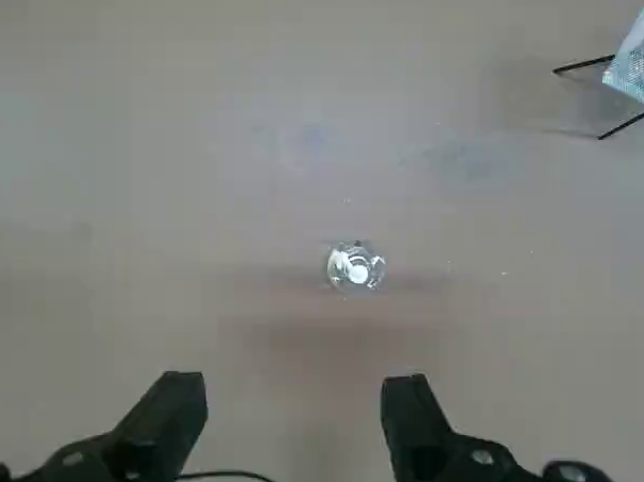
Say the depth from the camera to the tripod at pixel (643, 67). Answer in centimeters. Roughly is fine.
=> Looks like 45 centimeters.
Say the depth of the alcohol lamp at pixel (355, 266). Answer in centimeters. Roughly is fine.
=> Looks like 51 centimeters.
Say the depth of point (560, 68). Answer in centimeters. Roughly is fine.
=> Looks like 57 centimeters.
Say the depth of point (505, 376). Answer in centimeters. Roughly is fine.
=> Looks like 62 centimeters.
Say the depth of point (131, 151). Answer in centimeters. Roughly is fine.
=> Looks like 59 centimeters.
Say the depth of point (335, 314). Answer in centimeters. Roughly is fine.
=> Looks like 61 centimeters.
